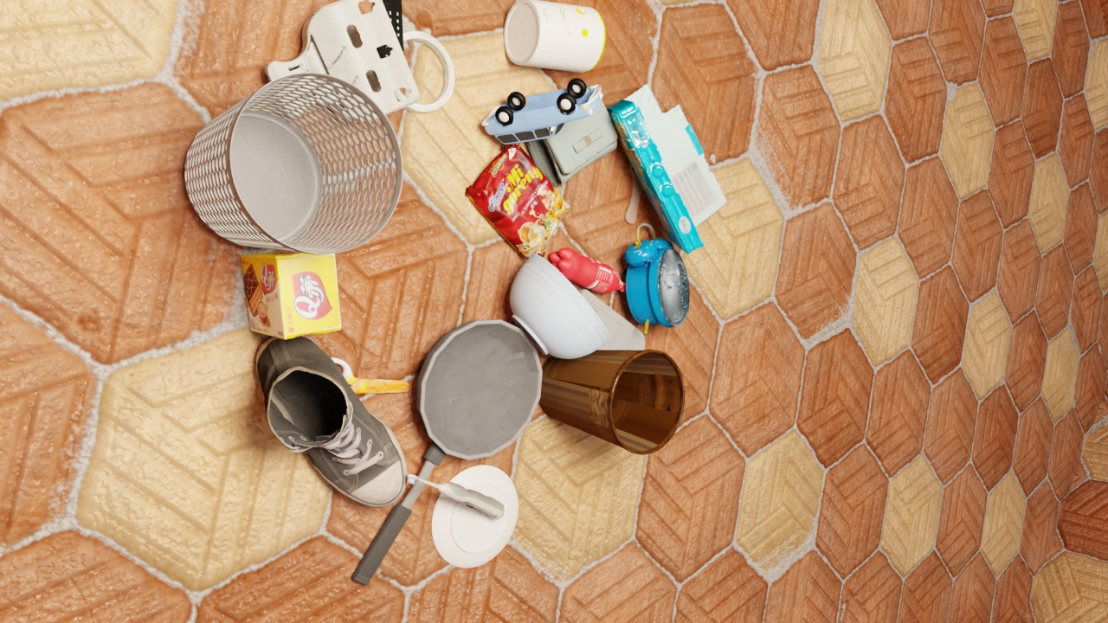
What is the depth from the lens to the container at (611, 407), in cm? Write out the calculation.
Opposite edges: (539, 401), (684, 401)
Actual size across the line of sight: about 19.3 cm
Apparent size = 684 - 539 = 145 px
Focal length: about 790 px
Distance = focal length * actual size / apparent size = 790 * 19.3 / 145 = 105.2 cm
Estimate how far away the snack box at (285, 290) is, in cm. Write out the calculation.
Opposite edges: (244, 294), (339, 294)
Actual size across the line of sight: about 9.7 cm
Apparent size = 339 - 244 = 95 px
Distance = focal length * actual size / apparent size = 790 * 9.7 / 95 = 80.7 cm
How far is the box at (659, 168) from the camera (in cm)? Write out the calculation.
Opposite edges: (629, 95), (703, 244)
Actual size across the line of sight: about 24.1 cm
Apparent size = sqrt((703 - 629)^2 + (244 - 95)^2) = 166 px
Distance = focal length * actual size / apparent size = 790 * 24.1 / 166 = 114.7 cm
